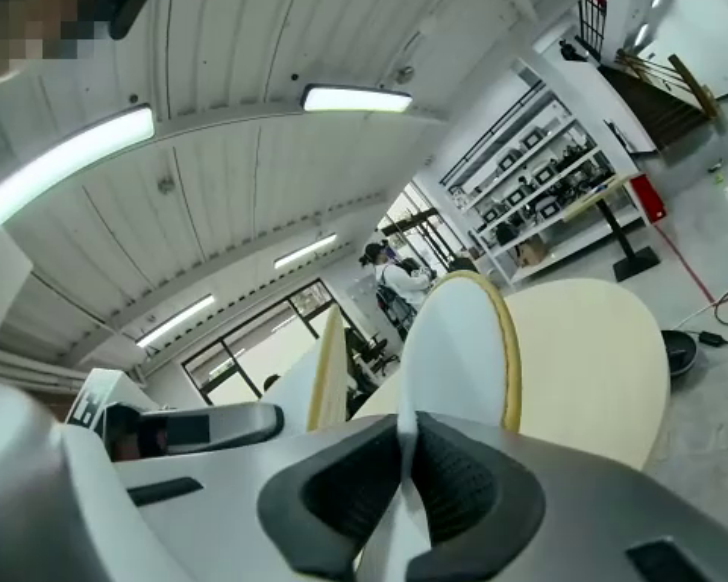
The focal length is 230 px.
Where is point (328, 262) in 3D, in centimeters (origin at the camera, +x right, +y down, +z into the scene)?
(-86.4, -67.4, 556.4)

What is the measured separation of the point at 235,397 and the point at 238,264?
2903 mm

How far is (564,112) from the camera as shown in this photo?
67.64 inches

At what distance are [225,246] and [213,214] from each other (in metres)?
0.688

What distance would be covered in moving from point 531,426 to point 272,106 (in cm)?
237.6

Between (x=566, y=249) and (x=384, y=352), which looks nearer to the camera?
(x=566, y=249)

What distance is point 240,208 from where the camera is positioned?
8.433ft

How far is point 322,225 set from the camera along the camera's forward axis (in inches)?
152.35

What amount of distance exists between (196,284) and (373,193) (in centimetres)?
346.8

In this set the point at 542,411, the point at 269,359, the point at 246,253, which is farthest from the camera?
the point at 269,359

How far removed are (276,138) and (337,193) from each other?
1709mm

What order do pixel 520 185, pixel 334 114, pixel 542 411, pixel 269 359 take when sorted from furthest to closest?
pixel 269 359 → pixel 520 185 → pixel 334 114 → pixel 542 411

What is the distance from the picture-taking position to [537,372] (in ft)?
1.150

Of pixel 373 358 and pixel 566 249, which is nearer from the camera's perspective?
pixel 566 249

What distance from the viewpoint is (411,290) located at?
2.168m

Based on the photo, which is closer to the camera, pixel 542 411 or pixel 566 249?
pixel 542 411

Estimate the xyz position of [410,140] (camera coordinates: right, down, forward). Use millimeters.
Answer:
(680, -2513, 3371)

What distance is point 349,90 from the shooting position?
1533 millimetres

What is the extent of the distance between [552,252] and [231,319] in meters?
5.974

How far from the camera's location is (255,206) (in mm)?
2745

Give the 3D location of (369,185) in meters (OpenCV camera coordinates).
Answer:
(0.056, -1.956, 4.083)

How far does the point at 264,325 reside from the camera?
504.0 cm

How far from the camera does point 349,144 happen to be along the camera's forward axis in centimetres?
275.1
